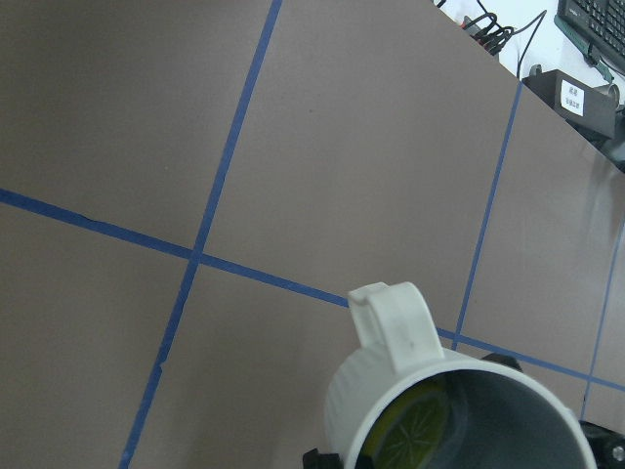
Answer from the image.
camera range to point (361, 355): 22.7 cm.
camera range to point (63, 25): 36.1 cm.
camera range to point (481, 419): 24.3 cm.
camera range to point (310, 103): 49.0 cm.
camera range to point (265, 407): 47.4 cm.
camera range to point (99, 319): 38.4 cm.
